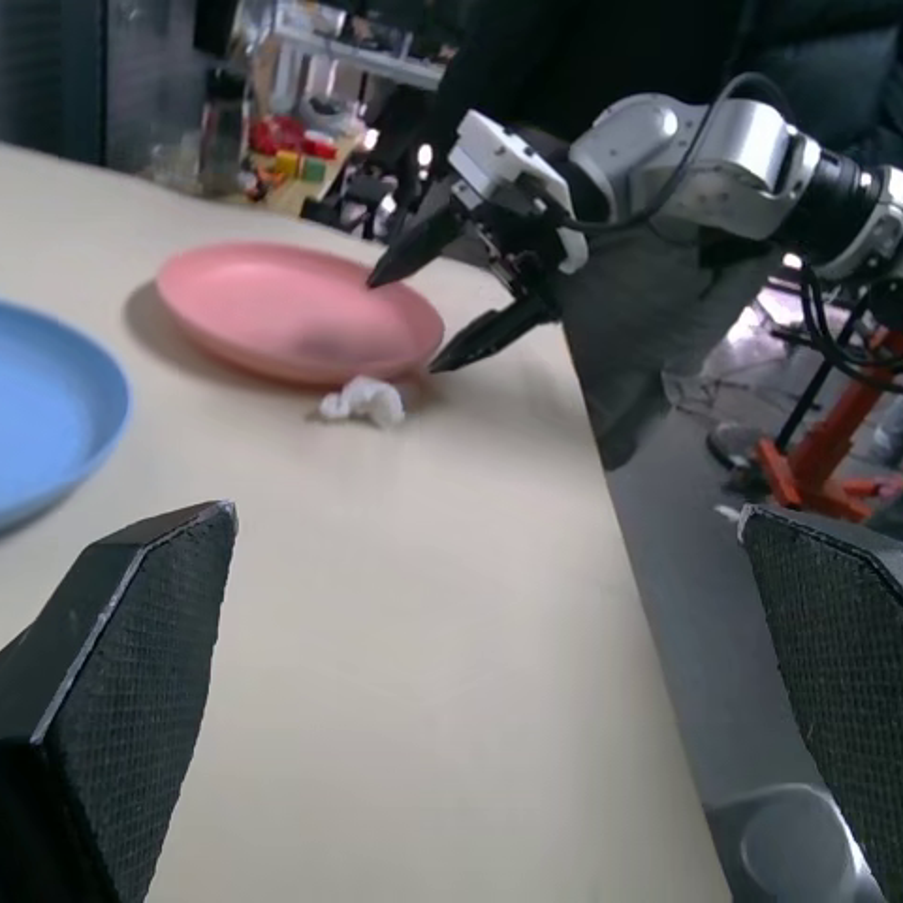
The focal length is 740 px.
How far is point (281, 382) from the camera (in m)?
0.439
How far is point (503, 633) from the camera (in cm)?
31.8
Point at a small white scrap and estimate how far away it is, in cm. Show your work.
Location: (371, 399)
Edge pixels: (326, 395), (402, 406)
Size in the image = √((402 − 326)² + (406 − 395)²) = 77 px
Real size ≈ 4.5 cm
Distance from the camera = focal length × real size / size in the image = 740 × 4.5 / 77 = 43.2 cm
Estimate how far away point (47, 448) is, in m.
0.325
